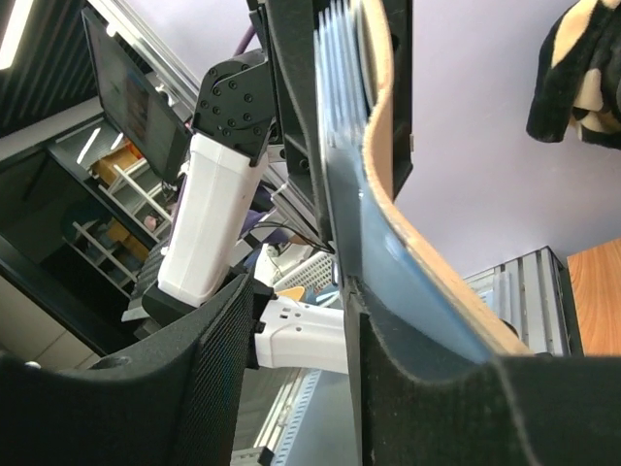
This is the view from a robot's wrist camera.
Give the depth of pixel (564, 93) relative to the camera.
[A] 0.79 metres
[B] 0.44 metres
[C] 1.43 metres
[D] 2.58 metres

[B]

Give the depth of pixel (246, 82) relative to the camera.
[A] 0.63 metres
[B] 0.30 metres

[B]

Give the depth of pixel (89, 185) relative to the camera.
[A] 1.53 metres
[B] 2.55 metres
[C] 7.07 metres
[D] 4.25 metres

[D]

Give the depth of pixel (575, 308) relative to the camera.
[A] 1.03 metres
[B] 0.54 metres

[B]

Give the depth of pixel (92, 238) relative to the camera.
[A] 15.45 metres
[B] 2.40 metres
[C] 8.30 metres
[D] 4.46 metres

[D]

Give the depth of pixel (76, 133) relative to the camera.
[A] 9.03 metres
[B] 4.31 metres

[B]

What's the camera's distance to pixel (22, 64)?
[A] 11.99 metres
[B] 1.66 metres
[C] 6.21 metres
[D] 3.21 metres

[D]

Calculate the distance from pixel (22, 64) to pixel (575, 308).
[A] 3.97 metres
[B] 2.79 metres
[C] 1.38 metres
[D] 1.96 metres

[A]

